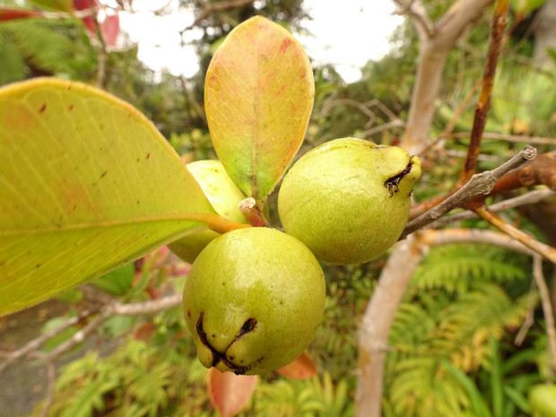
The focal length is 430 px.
how wide would u say the large green leaf seen at (x=258, y=102) is
No need to be exact. Tell me briefly.
=> Just about 0.03 metres.
how wide would u say the green guava fruit seen at (x=253, y=300) is
No need to be exact. Tell me briefly.
=> Just about 0.03 metres.
Whats the length of the large green leaf seen at (x=258, y=102)
No need to be exact. Tell me briefly.
=> 0.05 metres or so.
